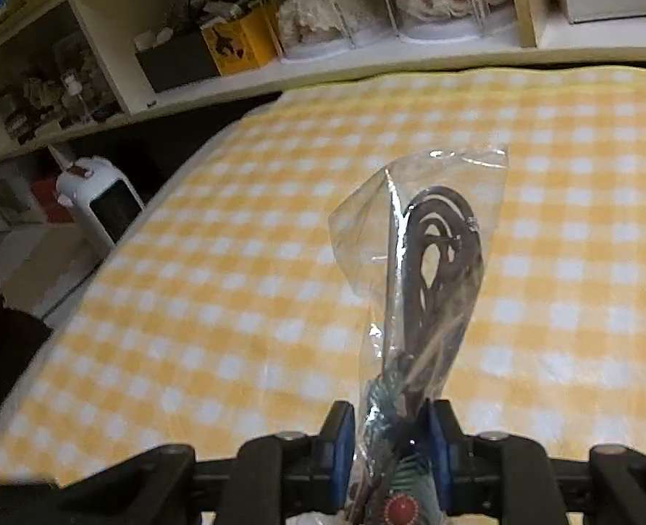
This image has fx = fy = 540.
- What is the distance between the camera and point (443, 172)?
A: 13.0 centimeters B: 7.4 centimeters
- A
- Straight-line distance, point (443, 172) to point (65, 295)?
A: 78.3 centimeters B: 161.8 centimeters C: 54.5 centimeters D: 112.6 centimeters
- D
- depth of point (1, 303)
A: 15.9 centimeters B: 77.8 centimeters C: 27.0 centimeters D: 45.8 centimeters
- B
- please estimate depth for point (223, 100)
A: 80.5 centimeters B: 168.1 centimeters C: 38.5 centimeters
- A
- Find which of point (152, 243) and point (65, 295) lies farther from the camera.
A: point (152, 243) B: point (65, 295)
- B
